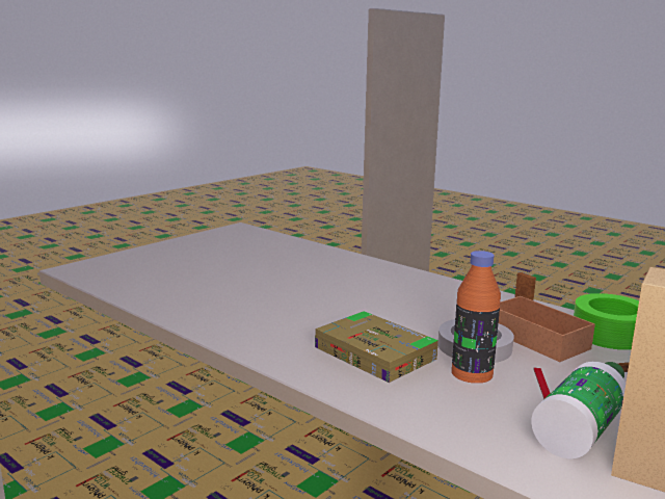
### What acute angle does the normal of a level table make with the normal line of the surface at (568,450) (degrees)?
90

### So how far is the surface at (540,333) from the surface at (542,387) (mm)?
120

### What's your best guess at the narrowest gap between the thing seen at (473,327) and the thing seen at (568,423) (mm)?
104

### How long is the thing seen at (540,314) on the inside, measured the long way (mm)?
136

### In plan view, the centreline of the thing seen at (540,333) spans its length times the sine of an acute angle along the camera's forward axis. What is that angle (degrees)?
54

